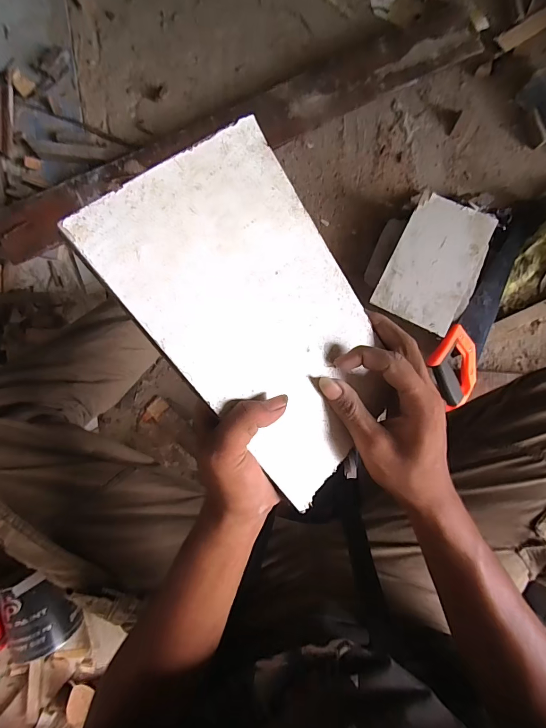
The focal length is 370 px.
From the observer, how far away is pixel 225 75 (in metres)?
0.805

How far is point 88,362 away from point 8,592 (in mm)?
440

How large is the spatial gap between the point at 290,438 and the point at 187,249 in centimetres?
15.2

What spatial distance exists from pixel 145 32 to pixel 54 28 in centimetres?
20.4

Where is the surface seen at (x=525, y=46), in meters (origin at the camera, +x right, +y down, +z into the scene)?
(0.552, -0.692, 0.798)

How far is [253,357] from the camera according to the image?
25.7cm

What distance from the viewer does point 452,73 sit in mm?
797

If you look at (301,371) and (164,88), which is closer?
(301,371)

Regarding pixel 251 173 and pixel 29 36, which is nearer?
pixel 251 173

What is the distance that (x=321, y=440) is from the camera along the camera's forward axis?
28.9 centimetres

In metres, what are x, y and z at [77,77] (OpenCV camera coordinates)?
(-0.433, -0.635, 0.810)

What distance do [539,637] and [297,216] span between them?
367 millimetres

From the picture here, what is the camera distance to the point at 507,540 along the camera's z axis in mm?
399

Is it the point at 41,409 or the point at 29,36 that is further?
the point at 29,36

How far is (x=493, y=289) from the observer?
28.25 inches

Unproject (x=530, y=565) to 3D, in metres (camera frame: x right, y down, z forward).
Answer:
(0.279, 0.219, 0.396)

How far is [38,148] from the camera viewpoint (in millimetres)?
770

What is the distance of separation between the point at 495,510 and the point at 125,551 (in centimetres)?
40.7

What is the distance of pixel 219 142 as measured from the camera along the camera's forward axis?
0.786 feet

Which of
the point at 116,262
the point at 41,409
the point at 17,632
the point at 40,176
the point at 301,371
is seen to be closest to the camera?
the point at 116,262

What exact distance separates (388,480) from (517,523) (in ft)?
0.777

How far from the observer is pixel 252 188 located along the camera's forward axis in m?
0.251

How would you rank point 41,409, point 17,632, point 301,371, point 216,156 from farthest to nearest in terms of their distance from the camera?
1. point 17,632
2. point 41,409
3. point 301,371
4. point 216,156
